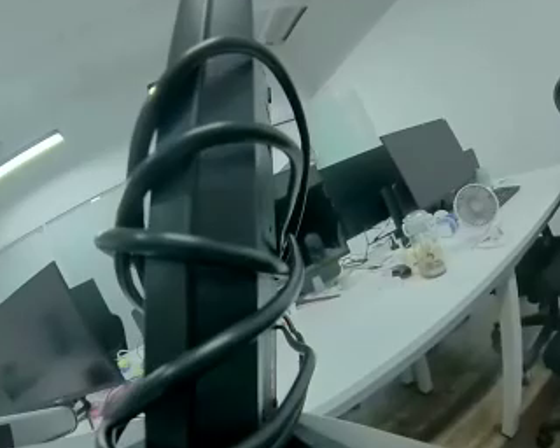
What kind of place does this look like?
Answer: It looks like an office with white walls and computer workstations.
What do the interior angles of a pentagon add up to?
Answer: The interior angles of a pentagon add up to 540 degrees.
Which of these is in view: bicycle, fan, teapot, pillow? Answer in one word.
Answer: Fan
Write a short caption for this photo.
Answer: A thick black cable loops around a dark upright object in front of white desks with monitors.
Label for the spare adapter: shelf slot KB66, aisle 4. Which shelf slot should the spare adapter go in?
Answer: Slot KB66
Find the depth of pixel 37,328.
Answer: 510 mm.
